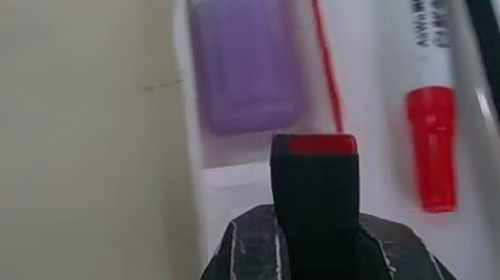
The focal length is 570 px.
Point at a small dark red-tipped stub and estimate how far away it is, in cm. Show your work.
Position in the image: (315, 196)
Endpoints: (283, 227), (358, 224)
Apparent size = √((358 - 283)² + (227 - 224)²) = 75 px
Physical size ≈ 1.2 cm
Depth = focal length × physical size / apparent size = 570 × 1.2 / 75 = 9.1 cm
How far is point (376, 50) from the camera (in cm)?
15.6
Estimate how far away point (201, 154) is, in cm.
14.5
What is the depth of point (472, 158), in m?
0.148
